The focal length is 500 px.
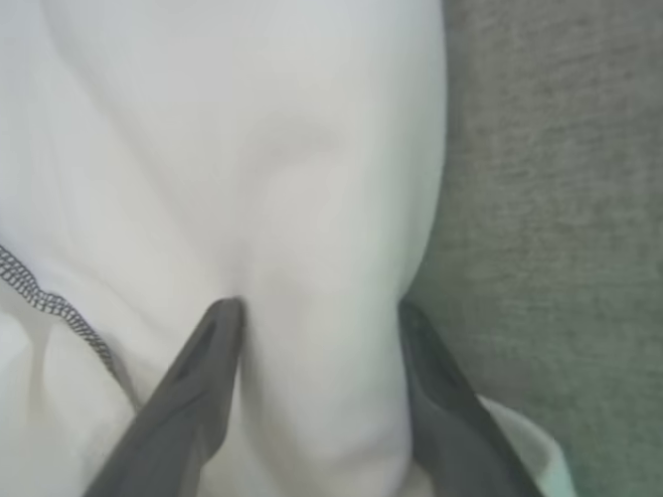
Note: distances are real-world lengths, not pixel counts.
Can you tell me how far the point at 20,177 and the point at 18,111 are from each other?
0.064 feet

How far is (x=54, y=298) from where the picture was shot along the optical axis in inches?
5.43

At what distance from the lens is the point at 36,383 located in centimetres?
13.1

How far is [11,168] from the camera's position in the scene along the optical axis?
0.139 meters

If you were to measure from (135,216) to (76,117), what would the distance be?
3.4cm

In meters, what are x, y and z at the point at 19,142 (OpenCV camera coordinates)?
(-0.091, -0.031, 0.139)

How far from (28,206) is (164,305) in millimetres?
54

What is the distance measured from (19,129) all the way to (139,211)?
0.165ft

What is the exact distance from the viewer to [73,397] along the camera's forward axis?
0.127 m

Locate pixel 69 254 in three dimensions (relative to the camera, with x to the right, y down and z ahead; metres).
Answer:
(-0.074, 0.002, 0.135)

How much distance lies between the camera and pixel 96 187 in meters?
0.131

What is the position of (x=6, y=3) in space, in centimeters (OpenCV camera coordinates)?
(-9.4, -7.2, 13.9)

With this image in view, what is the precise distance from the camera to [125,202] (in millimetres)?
128

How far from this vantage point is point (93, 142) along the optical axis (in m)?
0.131

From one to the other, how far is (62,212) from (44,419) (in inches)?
2.26

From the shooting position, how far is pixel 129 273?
12.8cm

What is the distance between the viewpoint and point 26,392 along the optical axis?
0.130 metres
